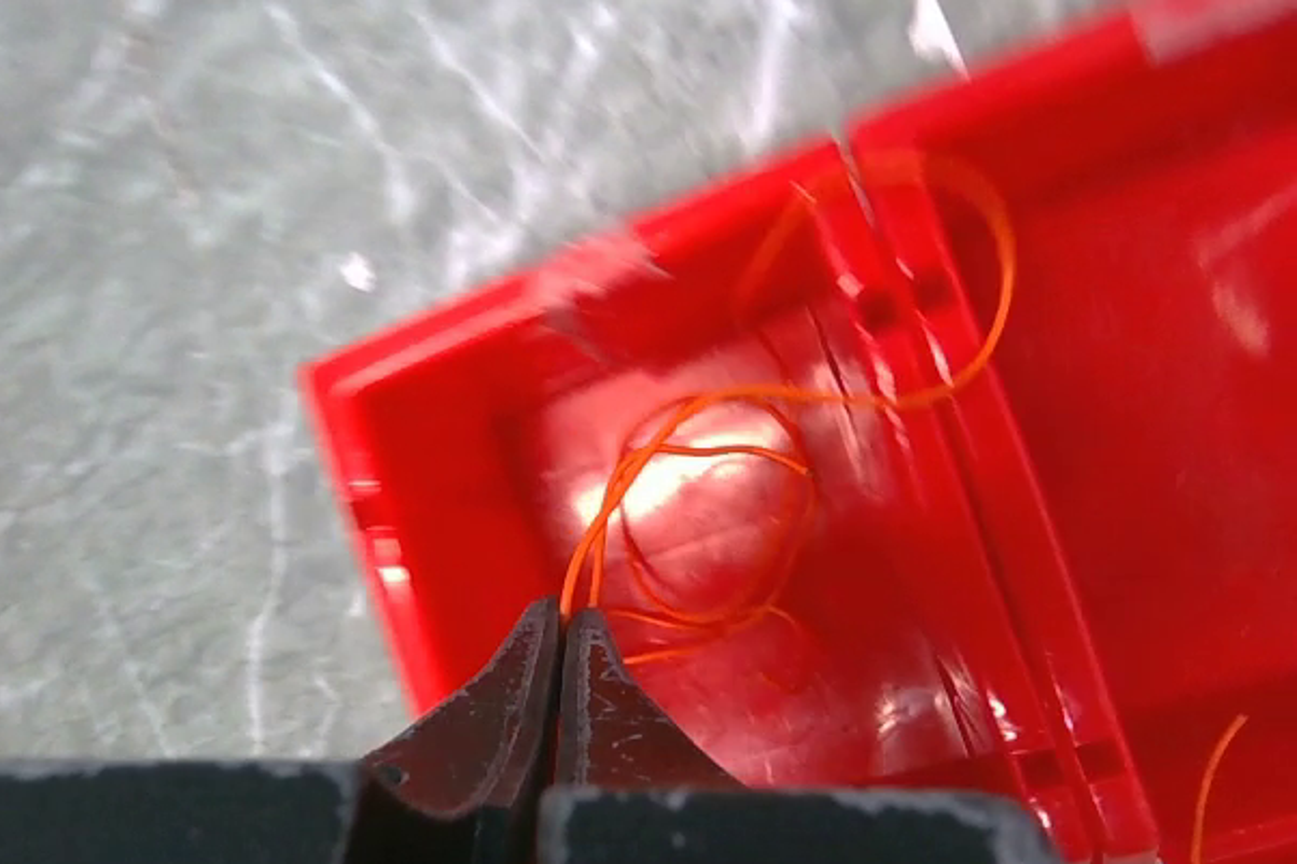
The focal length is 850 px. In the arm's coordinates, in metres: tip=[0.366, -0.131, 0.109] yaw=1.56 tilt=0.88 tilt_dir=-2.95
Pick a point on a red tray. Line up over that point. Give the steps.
Red tray: pixel (1041, 593)
Going straight down, the gripper lands at: (665, 577)
Gap right in the image ≈ 0.081 m
Gap up in the image ≈ 0.006 m
Image right, in the arm's axes = (cos(yaw), sin(yaw)) = (cos(1.56), sin(1.56)) = (0.011, 1.000)
Image up, in the arm's axes = (-sin(yaw), cos(yaw)) = (-1.000, 0.011)
Move = gap right * image right + gap up * image up = 0.081 * (0.011, 1.000) + 0.006 * (-1.000, 0.011) = (-0.005, 0.081) m
New position = tip + move = (0.366, -0.131) + (-0.005, 0.081) = (0.361, -0.050) m
Distance to move = sqrt((-0.005)^2 + 0.081^2) = 0.081 m
Lined up before moving (within 0.02 m)? 0.081 >= 0.02, so no
